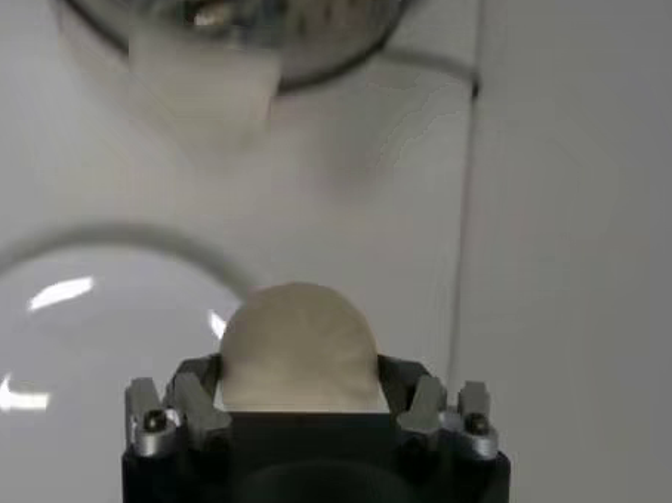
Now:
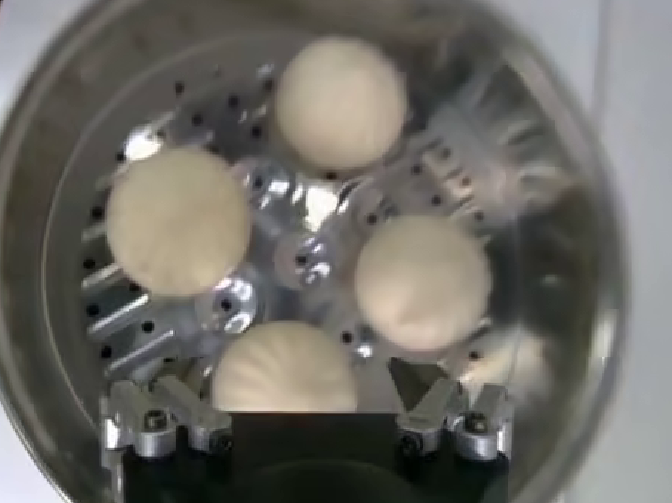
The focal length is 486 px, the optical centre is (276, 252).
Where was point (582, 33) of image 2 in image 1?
out of view
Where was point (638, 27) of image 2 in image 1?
out of view
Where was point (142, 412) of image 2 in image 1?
on the gripper
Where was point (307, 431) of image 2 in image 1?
on the gripper
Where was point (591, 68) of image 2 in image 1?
out of view
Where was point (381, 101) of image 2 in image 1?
out of view
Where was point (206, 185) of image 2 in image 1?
out of view
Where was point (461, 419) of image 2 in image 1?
on the gripper
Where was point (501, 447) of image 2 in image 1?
on the gripper
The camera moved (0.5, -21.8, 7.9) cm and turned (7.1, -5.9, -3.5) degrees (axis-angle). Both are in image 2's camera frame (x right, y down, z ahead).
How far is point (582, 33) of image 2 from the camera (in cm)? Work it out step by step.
Same point in image 1: out of view, so can't triangulate
Depth ≈ 52.9 cm
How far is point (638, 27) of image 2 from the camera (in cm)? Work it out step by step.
Same point in image 1: out of view, so can't triangulate
Depth ≈ 49.2 cm
